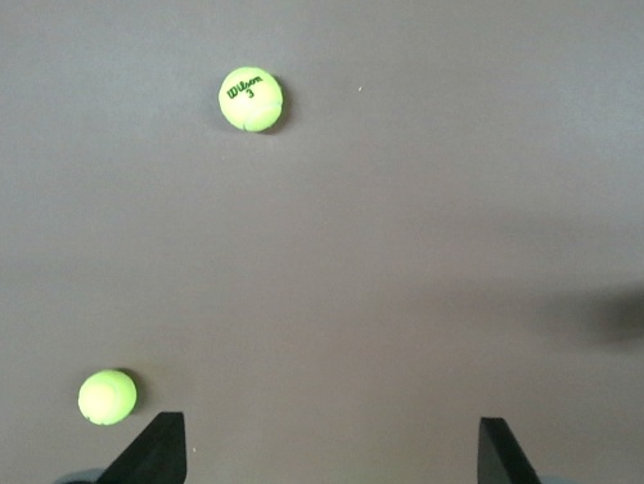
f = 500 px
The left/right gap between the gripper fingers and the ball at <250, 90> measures 111 mm to the left.
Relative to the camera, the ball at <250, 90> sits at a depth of 524 mm.
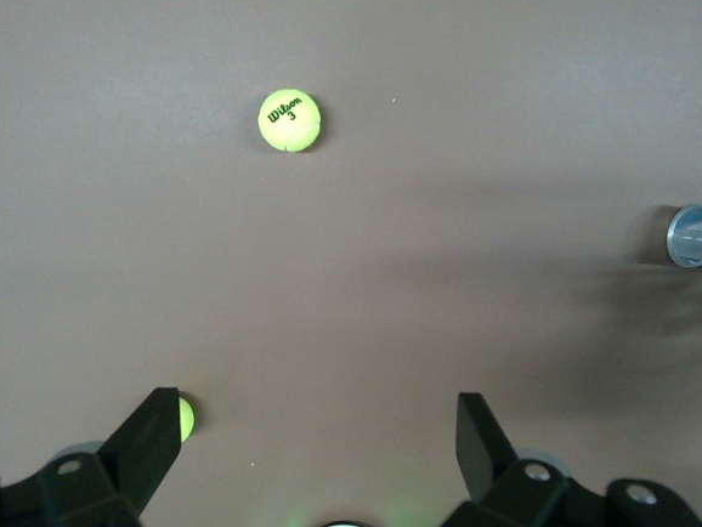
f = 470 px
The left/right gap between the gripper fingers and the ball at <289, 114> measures 53 mm to the left.
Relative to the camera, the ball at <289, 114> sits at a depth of 499 mm.
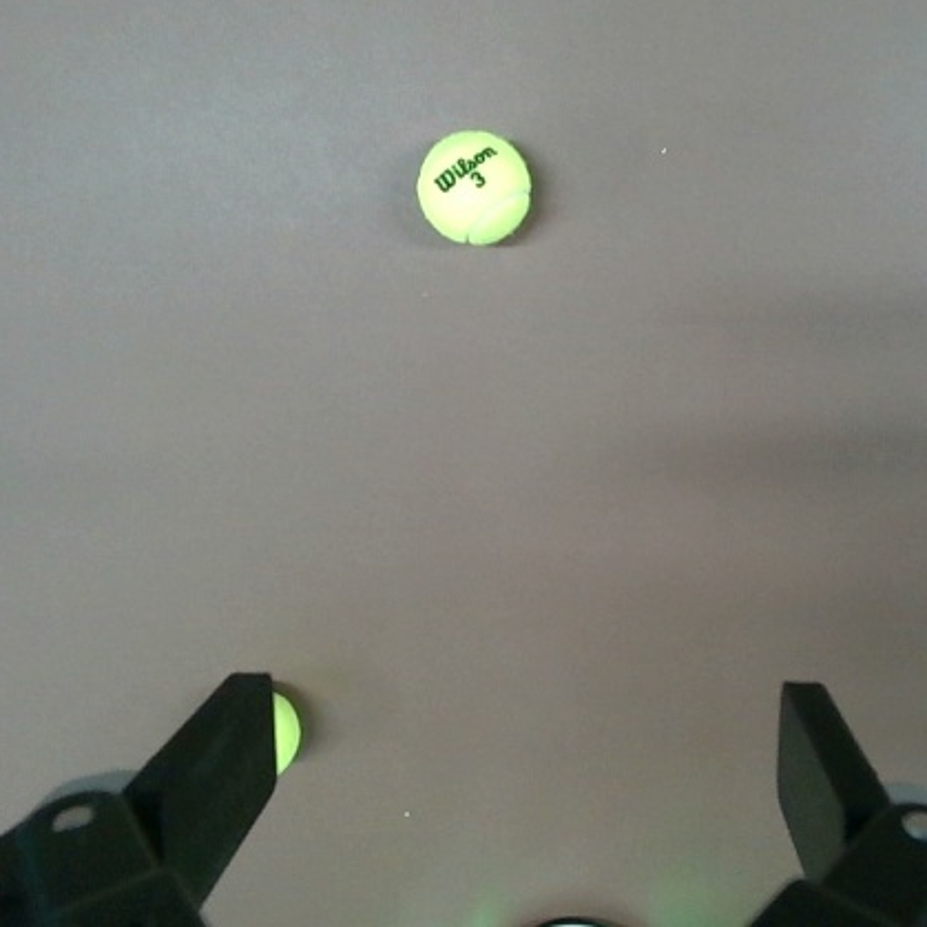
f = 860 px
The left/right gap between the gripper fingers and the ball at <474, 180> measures 53 mm to the left.
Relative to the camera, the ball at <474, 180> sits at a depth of 500 mm.
